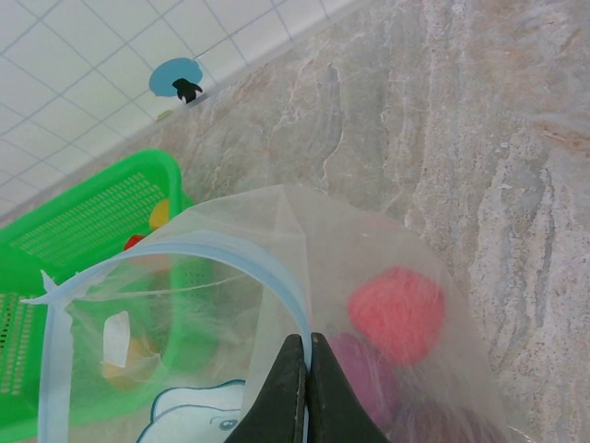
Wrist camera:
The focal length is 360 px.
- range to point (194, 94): 60 cm.
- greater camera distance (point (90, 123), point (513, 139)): Point (90, 123).
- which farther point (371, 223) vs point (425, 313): Point (371, 223).
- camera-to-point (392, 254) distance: 34 cm.
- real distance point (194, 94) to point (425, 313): 50 cm.
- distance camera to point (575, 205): 29 cm.
